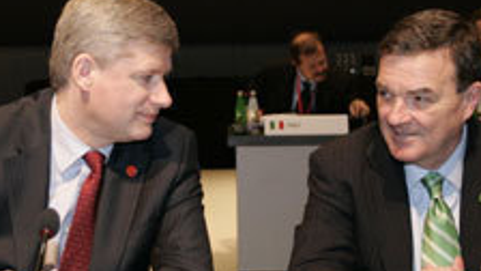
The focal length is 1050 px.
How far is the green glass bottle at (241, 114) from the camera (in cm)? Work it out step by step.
Endpoints: (242, 89), (238, 133)
Physical span ≈ 23.8 cm
Span in pixels = √((242 − 238)² + (133 − 89)²) = 44 px
Distance from the camera = focal length × physical span ÷ span in pixels = 1050 × 23.8 ÷ 44 = 568.0 cm
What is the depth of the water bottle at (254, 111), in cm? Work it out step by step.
Endpoints: (254, 89), (254, 133)
Physical span ≈ 22.7 cm
Span in pixels = 133 − 89 = 44 px
Distance from the camera = focal length × physical span ÷ span in pixels = 1050 × 22.7 ÷ 44 = 541.7 cm
